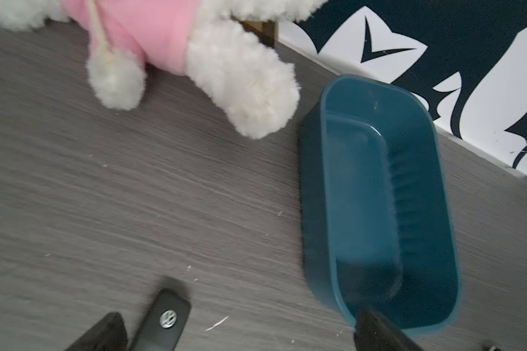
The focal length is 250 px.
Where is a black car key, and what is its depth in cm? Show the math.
Pixel: (158, 334)
Edge pixels: (138, 330), (174, 348)
Size in the image = √((174 − 138)² + (348 − 330)²) = 40 px
Actual size ≈ 3.3 cm
Depth = focal length × actual size / size in the image = 250 × 3.3 / 40 = 20.6 cm
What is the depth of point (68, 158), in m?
0.228
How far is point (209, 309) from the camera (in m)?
0.239
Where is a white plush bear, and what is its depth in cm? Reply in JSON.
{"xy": [156, 18], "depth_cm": 20.2}
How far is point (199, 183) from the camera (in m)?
0.262
